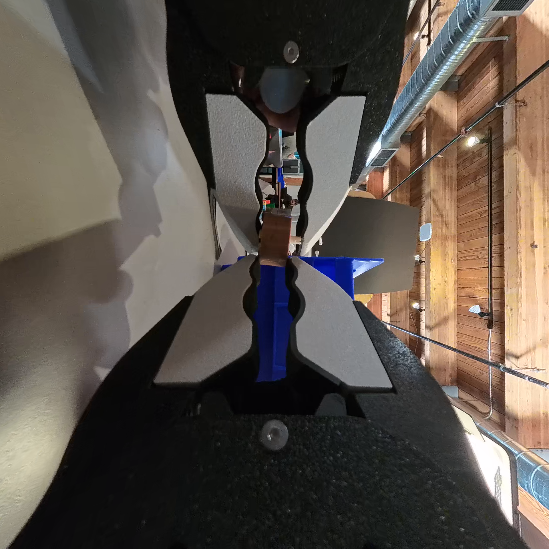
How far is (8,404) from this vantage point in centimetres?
7.3

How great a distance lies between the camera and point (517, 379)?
212.6 centimetres

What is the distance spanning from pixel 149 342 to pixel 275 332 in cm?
21.6

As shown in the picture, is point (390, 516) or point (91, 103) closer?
point (390, 516)

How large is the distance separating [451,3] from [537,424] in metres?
5.296

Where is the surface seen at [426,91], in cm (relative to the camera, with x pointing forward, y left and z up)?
(293.2, -193.1, 232.4)

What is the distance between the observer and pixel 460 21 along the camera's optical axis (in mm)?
2243

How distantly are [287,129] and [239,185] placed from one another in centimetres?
5.7

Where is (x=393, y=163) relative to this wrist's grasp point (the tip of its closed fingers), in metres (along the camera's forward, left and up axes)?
(4.646, -2.472, 2.290)

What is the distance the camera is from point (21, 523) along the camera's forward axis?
77 mm

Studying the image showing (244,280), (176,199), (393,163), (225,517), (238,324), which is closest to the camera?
(225,517)

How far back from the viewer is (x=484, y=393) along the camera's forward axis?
285.7cm

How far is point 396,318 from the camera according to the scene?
179.00 inches

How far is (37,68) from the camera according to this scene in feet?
0.260

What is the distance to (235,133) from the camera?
0.107 metres

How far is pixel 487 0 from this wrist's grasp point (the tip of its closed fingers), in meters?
3.365

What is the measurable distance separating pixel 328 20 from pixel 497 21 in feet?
13.933

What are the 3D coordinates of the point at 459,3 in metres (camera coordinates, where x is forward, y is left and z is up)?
(2.234, -1.798, 2.625)

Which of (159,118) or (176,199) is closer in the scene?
(159,118)

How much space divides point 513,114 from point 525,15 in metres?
0.926

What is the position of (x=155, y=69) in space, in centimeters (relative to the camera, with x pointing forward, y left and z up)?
(15.2, 7.8, 13.6)

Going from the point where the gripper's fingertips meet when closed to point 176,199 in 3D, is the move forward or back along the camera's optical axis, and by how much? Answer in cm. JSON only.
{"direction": "forward", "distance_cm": 4.1}

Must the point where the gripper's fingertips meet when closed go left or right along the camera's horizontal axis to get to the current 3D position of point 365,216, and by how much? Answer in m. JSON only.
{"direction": "right", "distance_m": 0.273}

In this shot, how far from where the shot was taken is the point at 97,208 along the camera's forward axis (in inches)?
4.19

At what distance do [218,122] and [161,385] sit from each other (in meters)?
0.107

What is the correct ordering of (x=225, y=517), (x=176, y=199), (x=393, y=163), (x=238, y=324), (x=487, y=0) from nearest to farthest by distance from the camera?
(x=225, y=517) < (x=238, y=324) < (x=176, y=199) < (x=487, y=0) < (x=393, y=163)

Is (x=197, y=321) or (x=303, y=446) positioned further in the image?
(x=197, y=321)
